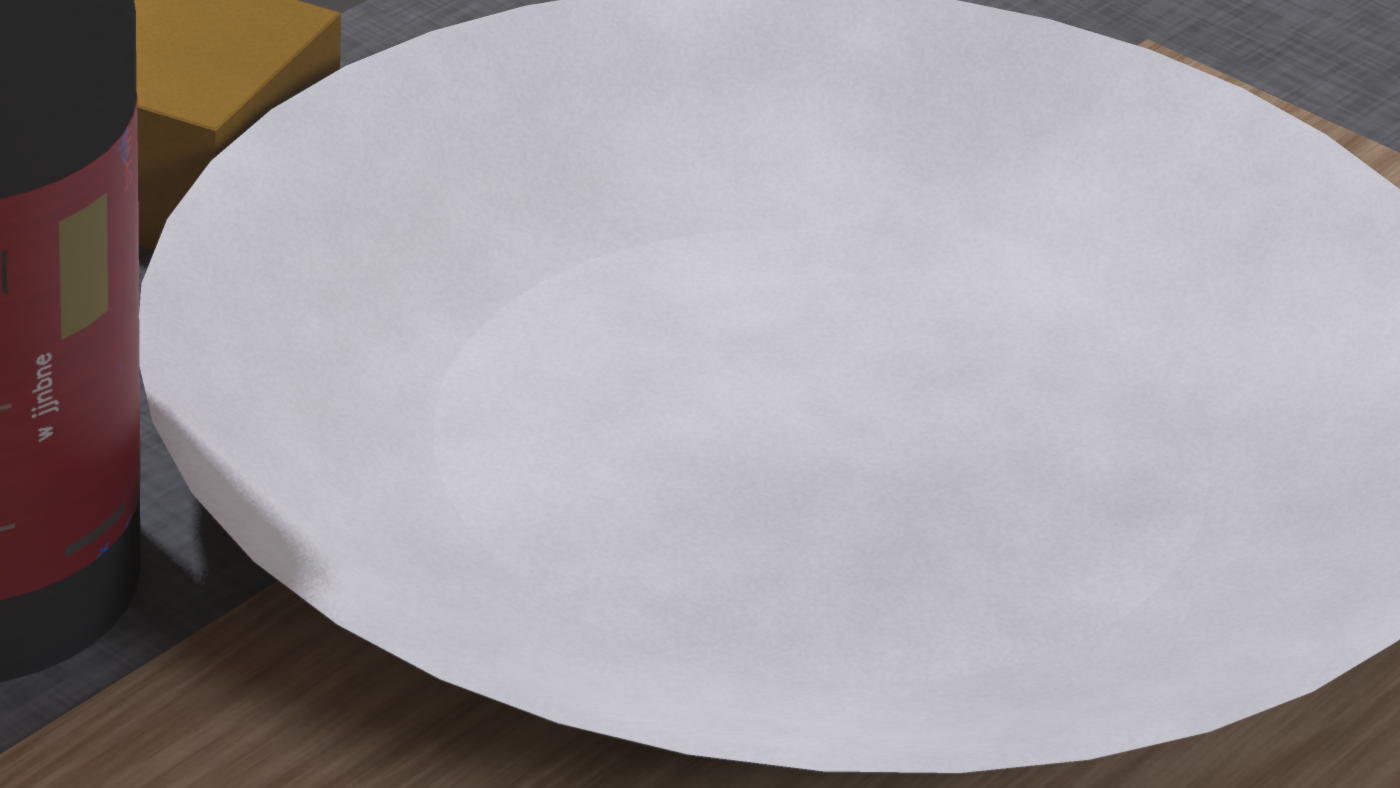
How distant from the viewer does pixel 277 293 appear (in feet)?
2.415

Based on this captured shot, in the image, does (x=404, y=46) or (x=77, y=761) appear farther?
(x=404, y=46)

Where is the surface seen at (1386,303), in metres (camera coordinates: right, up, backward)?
(0.109, 0.014, -0.748)

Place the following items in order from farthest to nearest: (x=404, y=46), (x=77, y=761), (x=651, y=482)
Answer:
1. (x=404, y=46)
2. (x=651, y=482)
3. (x=77, y=761)

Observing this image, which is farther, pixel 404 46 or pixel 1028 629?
pixel 404 46

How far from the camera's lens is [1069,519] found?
0.720 metres

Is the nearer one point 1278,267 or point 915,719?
point 915,719

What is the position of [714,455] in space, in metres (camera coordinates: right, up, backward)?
(0.002, -0.009, -0.729)

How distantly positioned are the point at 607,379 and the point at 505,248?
0.036 metres

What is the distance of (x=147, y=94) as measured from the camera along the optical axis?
2.502 ft

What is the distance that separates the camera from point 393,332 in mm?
744

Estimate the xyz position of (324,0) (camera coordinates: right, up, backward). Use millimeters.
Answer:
(-170, 178, -2139)

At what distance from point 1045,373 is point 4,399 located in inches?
7.13

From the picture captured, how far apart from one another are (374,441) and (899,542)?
0.081 meters

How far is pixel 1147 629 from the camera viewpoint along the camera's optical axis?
0.695 metres

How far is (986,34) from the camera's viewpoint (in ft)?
2.629

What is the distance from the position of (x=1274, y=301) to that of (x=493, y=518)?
5.36 inches

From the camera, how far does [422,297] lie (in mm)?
753

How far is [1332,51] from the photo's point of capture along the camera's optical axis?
0.851m

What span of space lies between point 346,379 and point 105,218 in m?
0.087

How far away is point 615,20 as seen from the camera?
79.8cm

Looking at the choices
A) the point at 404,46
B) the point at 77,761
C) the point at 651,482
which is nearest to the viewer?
the point at 77,761

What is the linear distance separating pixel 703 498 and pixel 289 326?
71 mm
